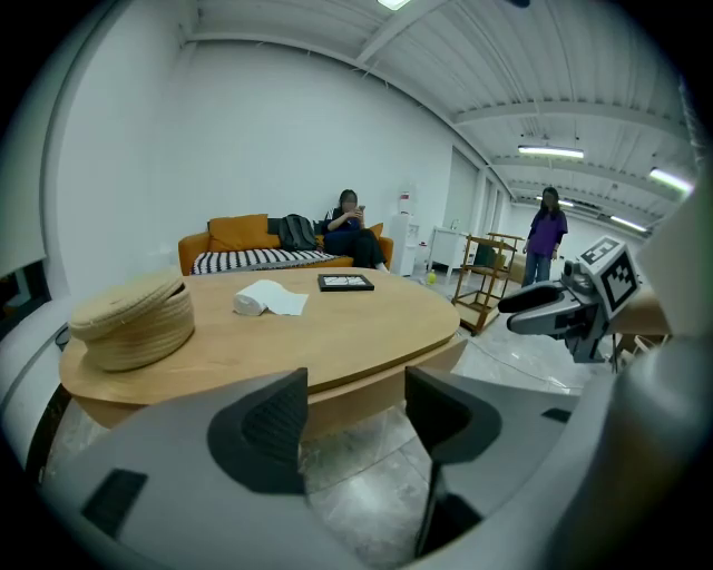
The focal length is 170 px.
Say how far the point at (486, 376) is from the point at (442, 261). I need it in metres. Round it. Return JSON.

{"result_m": 2.3}

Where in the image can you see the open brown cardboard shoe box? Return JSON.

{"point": null}

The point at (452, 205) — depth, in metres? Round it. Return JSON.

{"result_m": 2.9}

